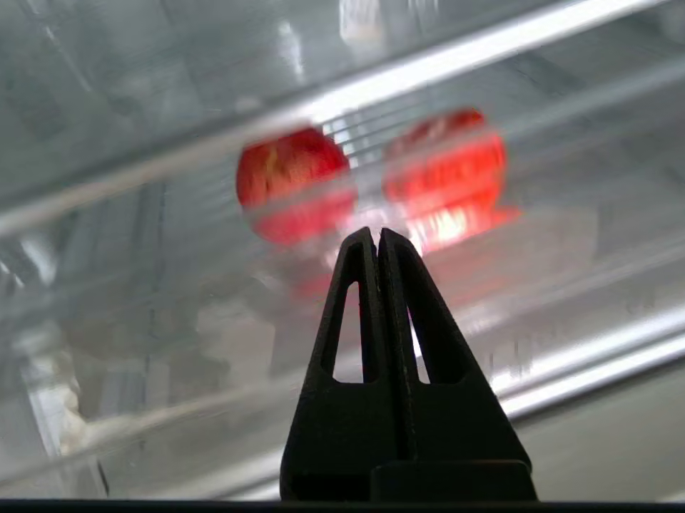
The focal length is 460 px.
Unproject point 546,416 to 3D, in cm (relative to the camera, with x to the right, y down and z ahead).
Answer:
(11.8, 9.2, 26.8)

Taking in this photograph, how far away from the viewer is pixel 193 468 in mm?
247

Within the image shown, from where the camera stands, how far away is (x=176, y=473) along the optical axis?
246 mm

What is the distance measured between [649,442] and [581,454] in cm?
3.5

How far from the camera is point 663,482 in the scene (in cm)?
23.3

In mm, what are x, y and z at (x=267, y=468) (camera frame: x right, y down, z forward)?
(-41, 114, 249)

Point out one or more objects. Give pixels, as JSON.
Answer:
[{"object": "red fruit", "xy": [297, 184]}, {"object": "orange-red fruit", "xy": [446, 174]}]

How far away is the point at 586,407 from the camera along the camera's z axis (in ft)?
0.88

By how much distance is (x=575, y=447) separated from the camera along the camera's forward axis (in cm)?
25.4

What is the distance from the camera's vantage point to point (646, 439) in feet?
0.81

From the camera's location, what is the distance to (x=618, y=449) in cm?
24.8

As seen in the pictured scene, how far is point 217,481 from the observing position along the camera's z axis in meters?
0.25
